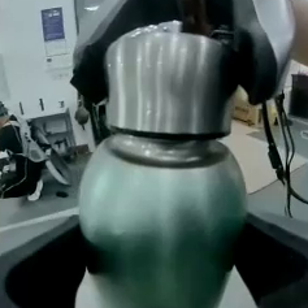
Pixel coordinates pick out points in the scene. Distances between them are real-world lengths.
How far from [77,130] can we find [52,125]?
40.0cm

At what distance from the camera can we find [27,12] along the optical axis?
209.7 cm

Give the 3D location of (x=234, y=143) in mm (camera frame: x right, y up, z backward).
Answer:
(1208, 137, -2815)

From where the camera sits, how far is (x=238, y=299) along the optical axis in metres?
0.893

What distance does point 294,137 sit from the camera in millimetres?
2713

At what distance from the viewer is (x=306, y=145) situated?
2.406 m

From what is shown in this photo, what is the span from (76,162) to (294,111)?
4.403 m

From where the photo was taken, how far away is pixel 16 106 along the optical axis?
2521mm

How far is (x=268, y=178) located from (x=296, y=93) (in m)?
2.814

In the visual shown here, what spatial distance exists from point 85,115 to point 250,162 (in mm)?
2282

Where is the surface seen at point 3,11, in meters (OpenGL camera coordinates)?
(-2.232, 1.975, -1.975)

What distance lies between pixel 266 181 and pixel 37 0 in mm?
3804

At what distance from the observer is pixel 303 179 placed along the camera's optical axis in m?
1.754

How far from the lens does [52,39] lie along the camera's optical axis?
2.356 meters

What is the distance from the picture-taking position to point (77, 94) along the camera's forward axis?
2.745m

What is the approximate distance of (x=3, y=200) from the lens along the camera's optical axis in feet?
7.321

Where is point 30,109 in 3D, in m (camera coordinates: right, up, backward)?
(-1.858, 0.614, -2.628)
